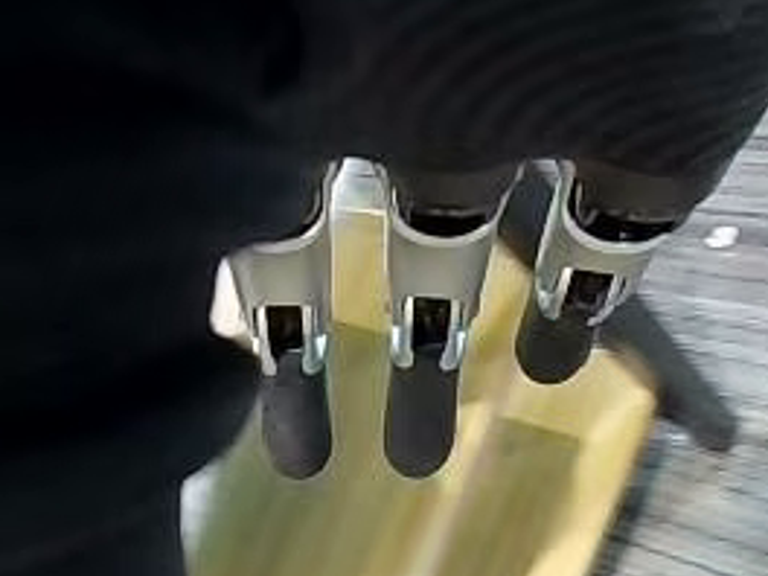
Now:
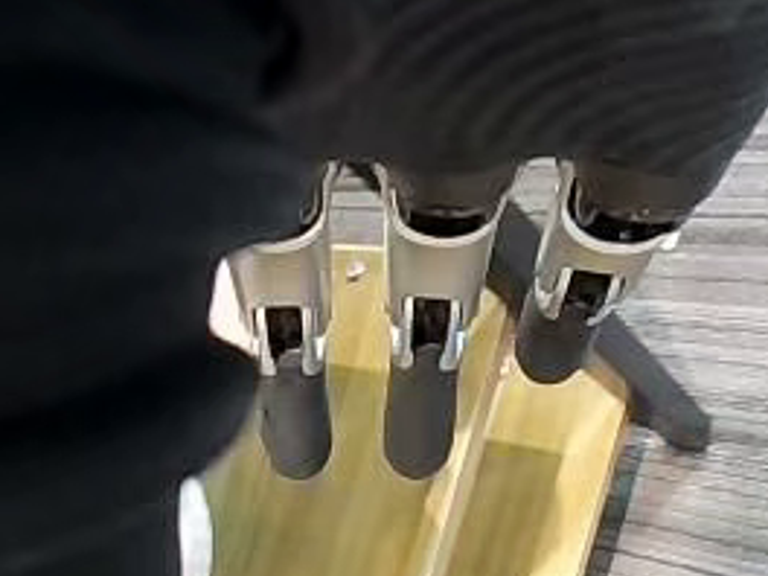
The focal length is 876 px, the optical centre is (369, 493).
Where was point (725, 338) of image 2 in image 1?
[763, 341]
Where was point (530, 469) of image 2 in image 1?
[551, 453]
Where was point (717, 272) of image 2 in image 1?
[764, 273]
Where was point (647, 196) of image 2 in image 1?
on the gripper
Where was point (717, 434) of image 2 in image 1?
[742, 437]
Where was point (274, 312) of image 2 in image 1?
on the gripper
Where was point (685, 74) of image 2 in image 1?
on the gripper
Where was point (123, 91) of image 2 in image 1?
on the gripper
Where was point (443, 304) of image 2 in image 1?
on the gripper
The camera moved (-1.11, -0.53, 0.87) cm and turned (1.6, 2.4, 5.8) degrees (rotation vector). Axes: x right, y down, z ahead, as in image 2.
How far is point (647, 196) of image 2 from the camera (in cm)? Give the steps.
Same point in image 1: it moves with the camera, so can't triangulate
Estimated depth ≈ 10.7 cm
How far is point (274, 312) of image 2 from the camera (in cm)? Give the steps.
Same point in image 1: it moves with the camera, so can't triangulate
Estimated depth ≈ 13.8 cm
